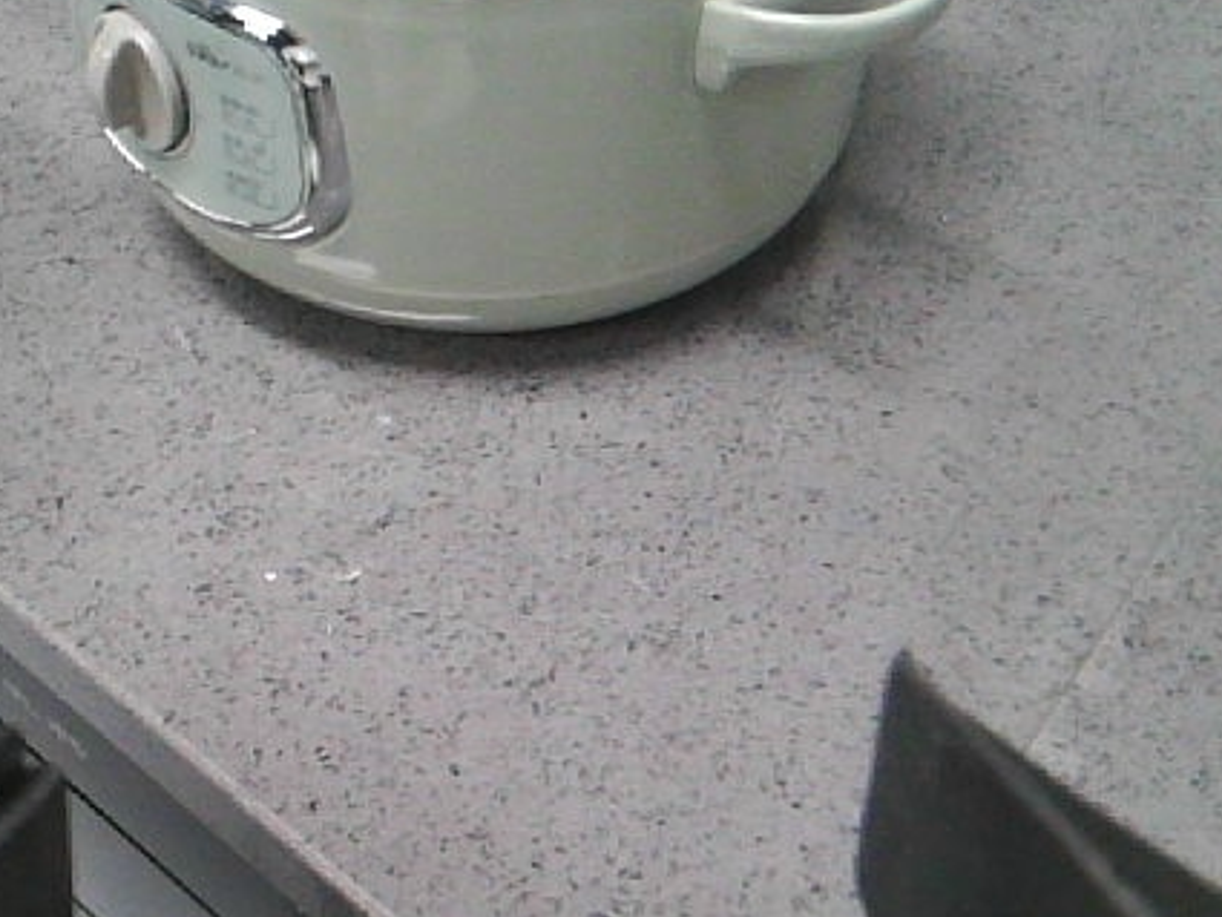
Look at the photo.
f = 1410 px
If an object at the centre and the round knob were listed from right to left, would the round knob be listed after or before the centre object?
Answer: after
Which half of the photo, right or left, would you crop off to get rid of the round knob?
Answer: left
